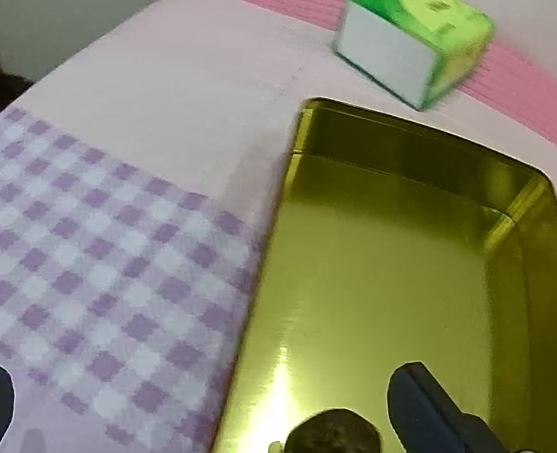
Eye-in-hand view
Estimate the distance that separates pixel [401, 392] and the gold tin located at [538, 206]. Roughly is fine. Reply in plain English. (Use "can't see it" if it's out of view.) Best guess: 0.23m.
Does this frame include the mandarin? no
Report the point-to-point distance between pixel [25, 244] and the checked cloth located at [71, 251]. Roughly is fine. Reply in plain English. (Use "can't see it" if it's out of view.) My estimate is 0.03m.
